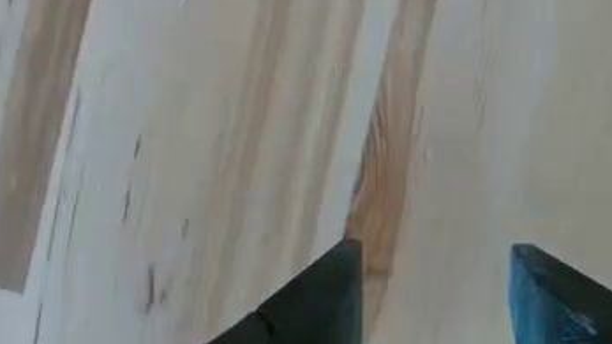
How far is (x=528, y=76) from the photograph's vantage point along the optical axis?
155 millimetres

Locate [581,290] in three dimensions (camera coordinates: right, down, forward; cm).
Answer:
(4.1, 1.8, 8.0)

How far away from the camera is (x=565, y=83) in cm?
15.3

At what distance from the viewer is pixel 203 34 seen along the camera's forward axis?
0.562ft

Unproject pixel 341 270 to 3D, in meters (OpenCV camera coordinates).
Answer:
(0.006, 0.016, 0.092)

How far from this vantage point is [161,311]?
0.17 m

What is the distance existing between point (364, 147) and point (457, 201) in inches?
1.22

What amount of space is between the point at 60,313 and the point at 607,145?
165 mm

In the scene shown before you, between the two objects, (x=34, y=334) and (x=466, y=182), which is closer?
(x=466, y=182)

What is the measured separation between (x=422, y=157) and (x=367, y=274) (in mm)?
37

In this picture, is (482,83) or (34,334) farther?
(34,334)

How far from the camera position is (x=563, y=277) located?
8.5 cm

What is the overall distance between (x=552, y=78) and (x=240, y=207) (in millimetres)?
97

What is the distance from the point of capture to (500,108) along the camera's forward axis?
156 mm

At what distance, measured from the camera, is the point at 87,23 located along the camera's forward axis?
0.18 metres

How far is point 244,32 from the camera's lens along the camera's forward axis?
0.556ft

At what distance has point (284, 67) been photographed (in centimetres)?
16.7

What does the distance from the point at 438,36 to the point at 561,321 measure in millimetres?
102

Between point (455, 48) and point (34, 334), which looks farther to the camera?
point (34, 334)

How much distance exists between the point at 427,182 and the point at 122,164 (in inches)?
3.49

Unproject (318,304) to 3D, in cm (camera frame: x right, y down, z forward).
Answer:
(0.2, 1.8, 8.0)
